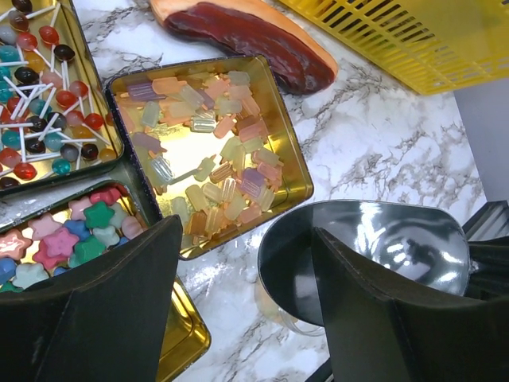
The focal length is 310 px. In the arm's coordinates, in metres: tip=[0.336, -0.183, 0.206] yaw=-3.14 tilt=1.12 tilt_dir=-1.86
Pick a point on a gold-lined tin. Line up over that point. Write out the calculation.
Gold-lined tin: pixel (188, 147)
Spot straight below the gripper: (154, 240)
Offset right in the image ≈ 0.030 m
Offset up in the image ≈ 0.098 m
Image right, in the arm's axes = (cos(yaw), sin(yaw)) = (cos(-3.14), sin(-3.14)) = (-1.000, -0.002)
Image up, in the arm's axes = (-sin(yaw), cos(yaw)) = (0.002, -1.000)
Move = offset right × image right + offset up × image up = 0.030 × (-1.000, -0.002) + 0.098 × (0.002, -1.000) = (-0.030, -0.098) m
Target = tip + move = (0.336, -0.183) + (-0.030, -0.098) = (0.306, -0.281) m
Length of the move = √((-0.030)² + (-0.098)²) = 0.102 m
Lined up already (within 0.02 m)? 0.102 ≥ 0.02, so no
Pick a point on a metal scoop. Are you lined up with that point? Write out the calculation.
Metal scoop: pixel (417, 242)
Spot straight below the gripper: (154, 240)
Offset right in the image ≈ 0.086 m
Offset up in the image ≈ -0.004 m
Image right, in the arm's axes = (cos(yaw), sin(yaw)) = (cos(-3.14), sin(-3.14)) = (-1.000, -0.002)
Image up, in the arm's axes = (-sin(yaw), cos(yaw)) = (0.002, -1.000)
Move = offset right × image right + offset up × image up = 0.086 × (-1.000, -0.002) + (-0.004) × (0.002, -1.000) = (-0.086, 0.004) m
Target = tip + move = (0.336, -0.183) + (-0.086, 0.004) = (0.250, -0.179) m
Length of the move = √((-0.086)² + 0.004²) = 0.086 m
Lined up (within 0.02 m)? 0.086 ≥ 0.02, so no
